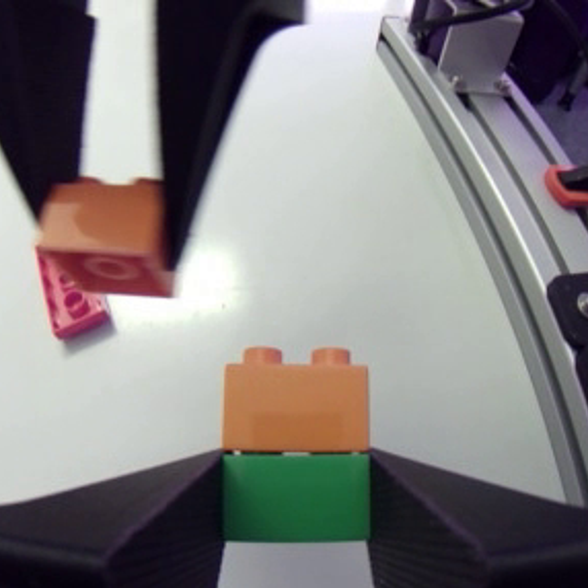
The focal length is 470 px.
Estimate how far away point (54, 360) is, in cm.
22.5
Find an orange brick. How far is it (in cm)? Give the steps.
Location: (299, 397)
Opposite edges: (223, 399), (366, 399)
Size in the image = 366 - 223 = 143 px
Real size ≈ 3.2 cm
Distance from the camera = focal length · real size / size in the image = 470 · 3.2 / 143 = 10.5 cm
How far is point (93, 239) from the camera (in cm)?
10.1
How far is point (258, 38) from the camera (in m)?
0.08
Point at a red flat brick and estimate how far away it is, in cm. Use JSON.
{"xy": [68, 303], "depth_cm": 23.1}
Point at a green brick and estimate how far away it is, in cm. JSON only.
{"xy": [297, 498], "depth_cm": 9.7}
